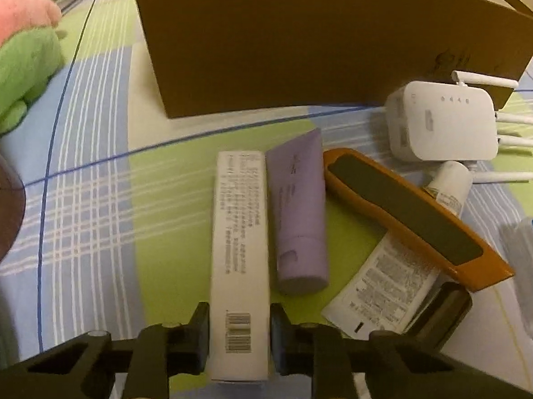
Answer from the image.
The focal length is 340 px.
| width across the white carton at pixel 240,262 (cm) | 2.5 |
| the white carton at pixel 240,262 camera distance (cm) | 15.0 |
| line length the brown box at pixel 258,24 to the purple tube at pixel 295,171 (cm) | 9.9 |
